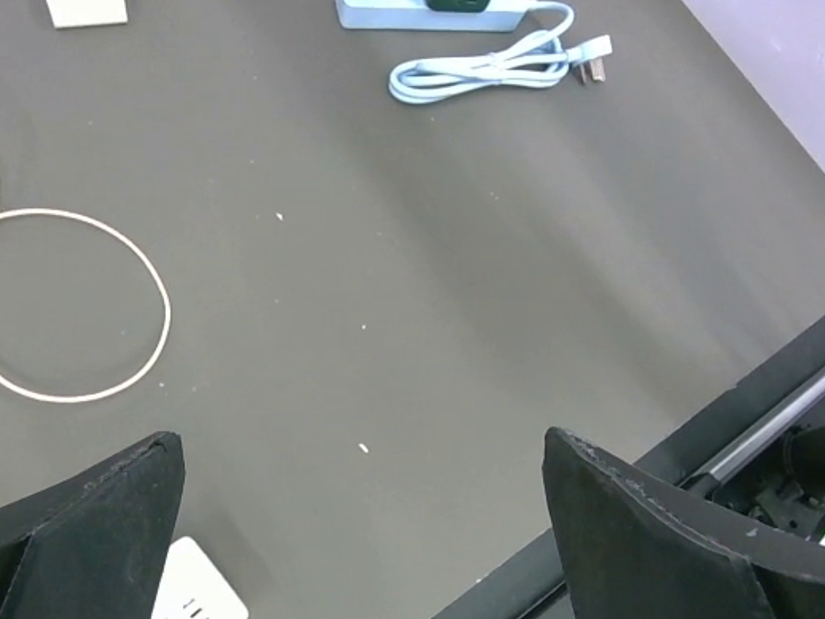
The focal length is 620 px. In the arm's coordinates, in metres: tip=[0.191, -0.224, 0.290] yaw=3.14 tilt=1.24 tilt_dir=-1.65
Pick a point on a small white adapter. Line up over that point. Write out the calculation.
Small white adapter: pixel (198, 613)
Spot straight below the gripper: (271, 539)
Error right in the image ≈ -0.041 m
Error up in the image ≈ -0.043 m
Image right, in the arm's axes = (cos(yaw), sin(yaw)) = (cos(3.14), sin(3.14)) = (-1.000, 0.002)
Image up, in the arm's axes = (-sin(yaw), cos(yaw)) = (-0.002, -1.000)
Move = error right * image right + error up * image up = -0.041 * (-1.000, 0.002) + (-0.043) * (-0.002, -1.000) = (0.041, 0.043) m
New position = tip + move = (0.191, -0.224) + (0.041, 0.043) = (0.232, -0.181) m
Distance to move = sqrt(0.041^2 + 0.043^2) = 0.059 m
Lined up to begin with (within 0.02 m)? 0.059 >= 0.02, so no
